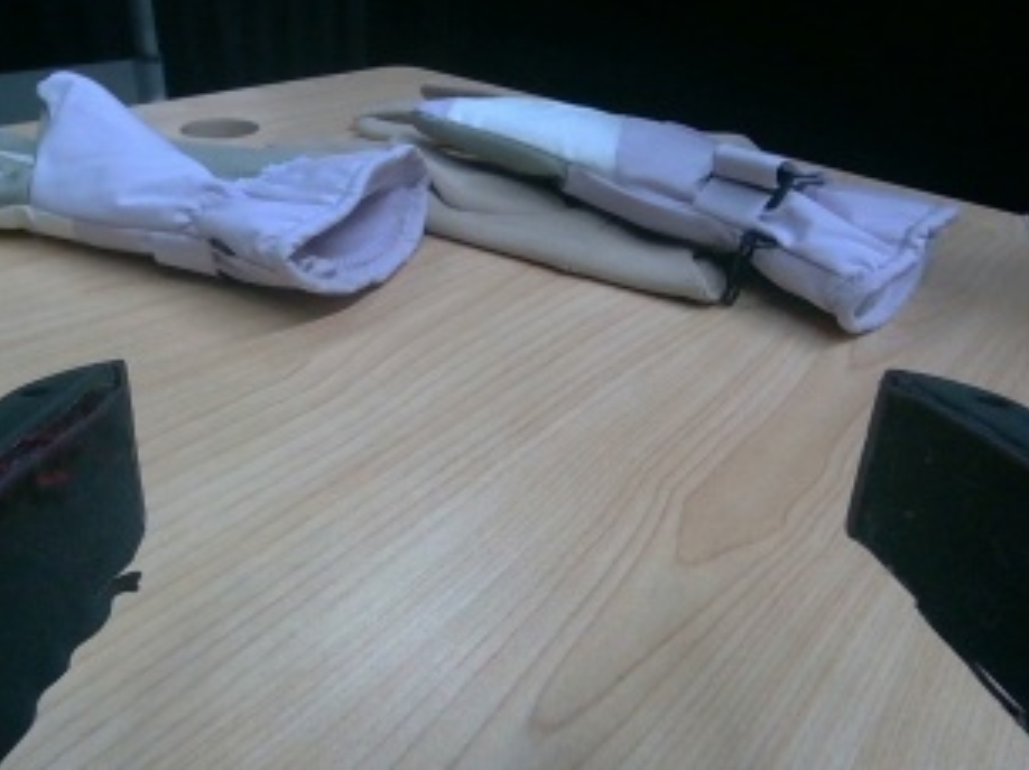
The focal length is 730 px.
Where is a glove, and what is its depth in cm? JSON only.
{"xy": [835, 240], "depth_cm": 27.1}
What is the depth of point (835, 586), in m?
0.172
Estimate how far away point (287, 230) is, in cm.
24.6
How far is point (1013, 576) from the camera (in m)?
0.065
